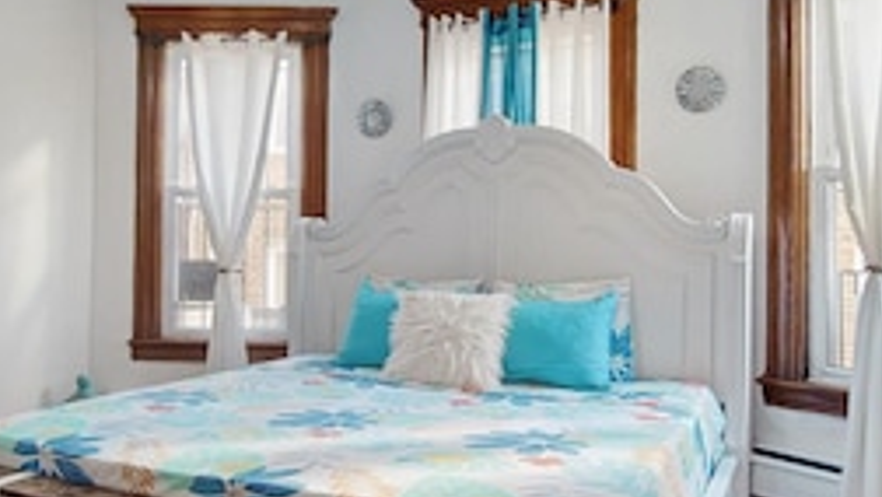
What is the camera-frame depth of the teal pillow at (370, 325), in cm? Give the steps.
Edges: (373, 282), (352, 368)
Real size parallel to the image plane ≈ 36.9 cm
Size in pixels = √((373 − 352)² + (368 − 282)²) = 89 px
Focal length ≈ 930 px
Depth = focal length × real size ÷ size in pixels = 930 × 36.9 ÷ 89 = 385.6 cm
